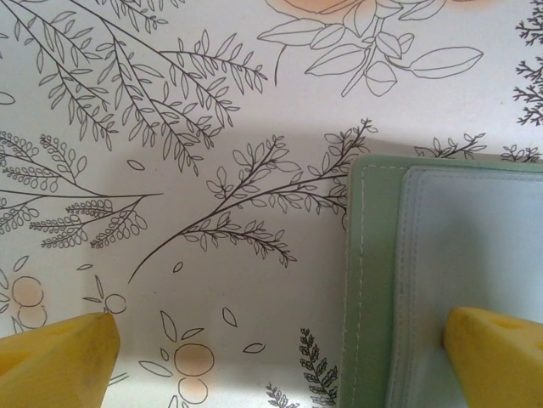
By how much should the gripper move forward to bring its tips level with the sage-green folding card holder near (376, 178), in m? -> 0.016 metres
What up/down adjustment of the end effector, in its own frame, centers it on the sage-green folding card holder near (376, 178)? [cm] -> up 3.8 centimetres
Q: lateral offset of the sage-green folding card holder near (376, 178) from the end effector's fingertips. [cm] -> right 2.6 centimetres
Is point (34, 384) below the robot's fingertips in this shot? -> yes
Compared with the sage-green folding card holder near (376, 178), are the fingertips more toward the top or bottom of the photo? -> bottom
